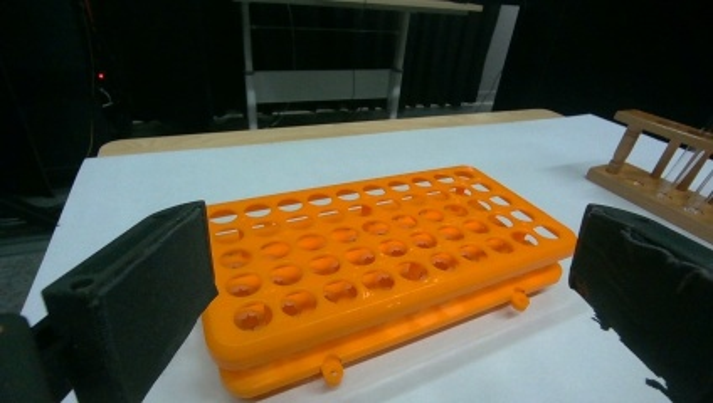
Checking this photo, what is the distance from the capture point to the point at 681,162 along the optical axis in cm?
50.0

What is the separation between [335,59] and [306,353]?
207.5 centimetres

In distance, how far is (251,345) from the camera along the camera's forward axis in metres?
0.163

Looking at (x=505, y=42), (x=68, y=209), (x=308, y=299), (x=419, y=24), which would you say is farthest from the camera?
(x=505, y=42)

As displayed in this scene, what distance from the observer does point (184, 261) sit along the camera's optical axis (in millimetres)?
76

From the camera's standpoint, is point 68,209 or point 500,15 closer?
point 68,209

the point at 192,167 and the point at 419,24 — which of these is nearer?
the point at 192,167

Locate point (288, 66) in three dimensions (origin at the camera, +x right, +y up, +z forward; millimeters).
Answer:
(-367, 730, 1953)

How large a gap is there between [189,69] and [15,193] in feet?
2.515

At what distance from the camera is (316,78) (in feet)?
5.913

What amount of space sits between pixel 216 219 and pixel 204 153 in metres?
0.204

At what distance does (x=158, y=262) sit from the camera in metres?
0.068

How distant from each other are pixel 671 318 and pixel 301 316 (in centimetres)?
14.5

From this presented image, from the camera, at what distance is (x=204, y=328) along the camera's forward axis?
0.560ft

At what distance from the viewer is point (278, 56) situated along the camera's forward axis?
1.899 m

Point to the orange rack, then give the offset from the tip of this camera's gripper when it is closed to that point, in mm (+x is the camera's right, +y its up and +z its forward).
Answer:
[379, 269], offset (3, -31, 96)

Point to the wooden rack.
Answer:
(660,172)

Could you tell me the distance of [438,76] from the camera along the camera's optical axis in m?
2.519

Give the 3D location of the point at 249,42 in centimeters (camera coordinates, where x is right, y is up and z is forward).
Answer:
(-46.3, 69.0, 157.0)
